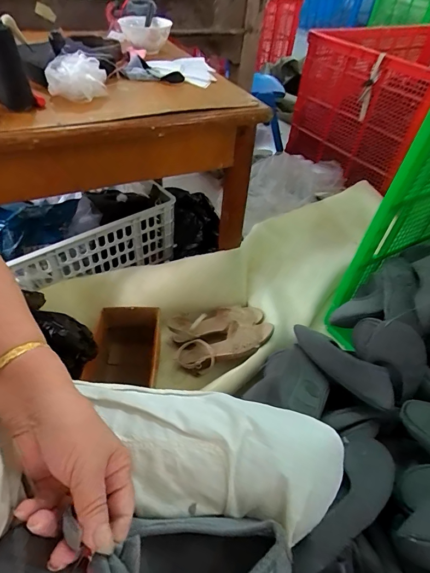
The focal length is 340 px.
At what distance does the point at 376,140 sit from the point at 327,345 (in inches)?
44.72

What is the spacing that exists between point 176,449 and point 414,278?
2.246 ft

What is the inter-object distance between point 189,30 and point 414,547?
1563mm

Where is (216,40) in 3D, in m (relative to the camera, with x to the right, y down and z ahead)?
(0.006, -0.828, 1.158)

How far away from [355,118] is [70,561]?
5.295ft

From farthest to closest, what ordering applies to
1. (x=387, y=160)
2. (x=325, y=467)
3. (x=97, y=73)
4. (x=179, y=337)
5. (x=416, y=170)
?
(x=387, y=160), (x=179, y=337), (x=416, y=170), (x=97, y=73), (x=325, y=467)

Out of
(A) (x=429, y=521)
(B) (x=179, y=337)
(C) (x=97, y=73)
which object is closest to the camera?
(A) (x=429, y=521)

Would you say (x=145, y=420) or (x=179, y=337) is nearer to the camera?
(x=145, y=420)

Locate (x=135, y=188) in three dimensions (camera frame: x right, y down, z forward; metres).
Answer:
(-0.240, -0.299, 1.049)

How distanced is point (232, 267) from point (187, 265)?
11.8 cm

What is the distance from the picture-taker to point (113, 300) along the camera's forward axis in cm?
91.0

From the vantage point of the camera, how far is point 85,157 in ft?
1.818

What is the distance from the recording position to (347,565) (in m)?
0.481

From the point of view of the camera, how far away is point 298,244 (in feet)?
3.872

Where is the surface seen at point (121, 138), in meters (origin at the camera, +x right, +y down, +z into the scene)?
(-0.152, -0.242, 0.562)

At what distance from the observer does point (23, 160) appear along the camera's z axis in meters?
0.522

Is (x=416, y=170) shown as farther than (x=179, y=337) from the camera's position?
No

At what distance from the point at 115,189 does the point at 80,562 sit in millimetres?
1004

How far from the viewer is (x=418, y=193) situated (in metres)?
0.745

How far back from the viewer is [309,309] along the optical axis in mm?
1028

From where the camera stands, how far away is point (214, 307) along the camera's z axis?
92.5 cm

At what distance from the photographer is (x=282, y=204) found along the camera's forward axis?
1.338 metres

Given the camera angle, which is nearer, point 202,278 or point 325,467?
point 325,467
